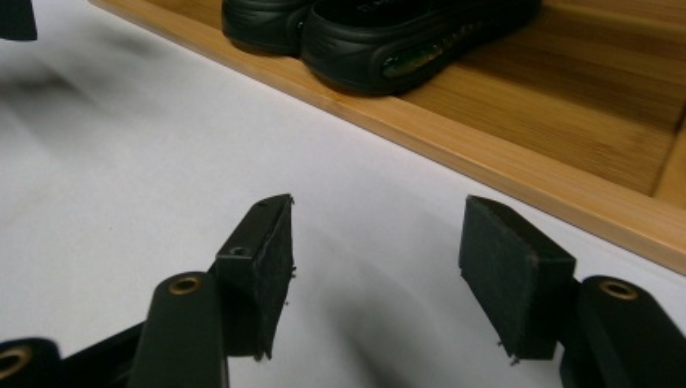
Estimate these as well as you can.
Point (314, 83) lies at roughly 19.5 cm from the camera.
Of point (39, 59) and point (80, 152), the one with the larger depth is point (39, 59).
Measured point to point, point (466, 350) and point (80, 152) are 21.8 cm apart.
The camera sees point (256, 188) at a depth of 16.5 cm.
